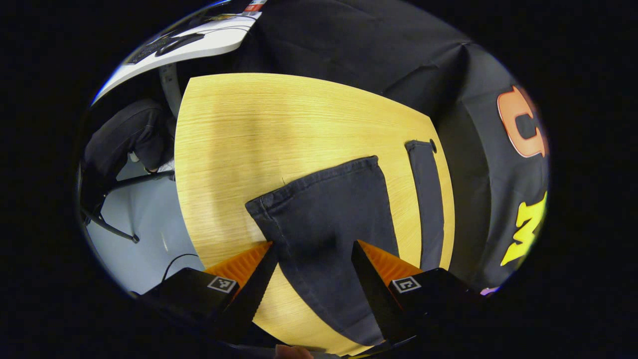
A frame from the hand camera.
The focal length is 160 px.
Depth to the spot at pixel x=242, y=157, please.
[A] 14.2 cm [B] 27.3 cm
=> [A]
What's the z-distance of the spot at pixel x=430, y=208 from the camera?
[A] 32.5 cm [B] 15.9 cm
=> [A]
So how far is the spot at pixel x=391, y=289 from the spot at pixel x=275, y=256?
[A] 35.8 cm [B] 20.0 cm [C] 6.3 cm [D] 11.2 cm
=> [D]
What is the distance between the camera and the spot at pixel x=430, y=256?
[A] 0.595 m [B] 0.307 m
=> [B]
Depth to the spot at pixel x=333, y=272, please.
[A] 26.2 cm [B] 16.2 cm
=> [B]
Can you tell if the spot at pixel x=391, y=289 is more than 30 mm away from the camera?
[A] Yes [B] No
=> [A]
